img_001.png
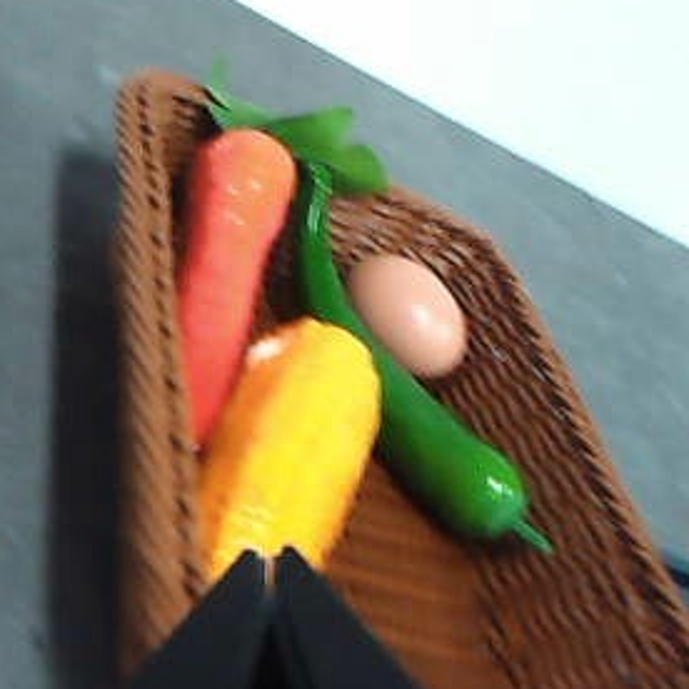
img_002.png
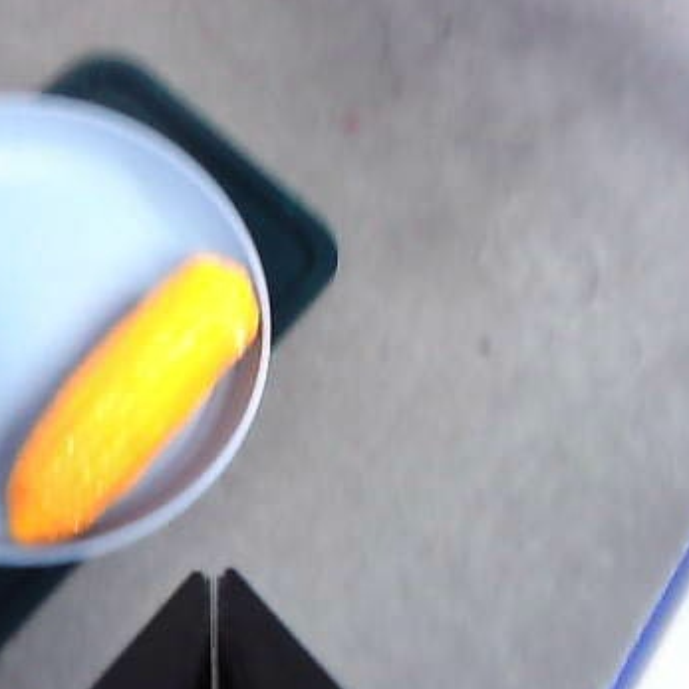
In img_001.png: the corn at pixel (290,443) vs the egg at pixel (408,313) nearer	The corn.
